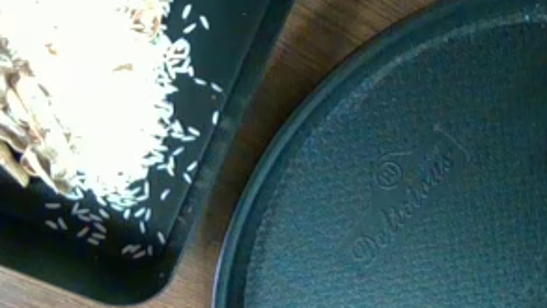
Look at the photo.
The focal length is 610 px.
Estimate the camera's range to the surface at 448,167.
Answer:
I'd estimate 31.1 centimetres.
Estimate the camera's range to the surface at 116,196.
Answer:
I'd estimate 31.1 centimetres.
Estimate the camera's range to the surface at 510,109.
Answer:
I'd estimate 30.7 centimetres.
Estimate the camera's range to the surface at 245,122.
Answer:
I'd estimate 30.9 centimetres.
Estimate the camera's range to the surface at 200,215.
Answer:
I'd estimate 30.6 centimetres.
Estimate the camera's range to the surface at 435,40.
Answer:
I'd estimate 29.8 centimetres.
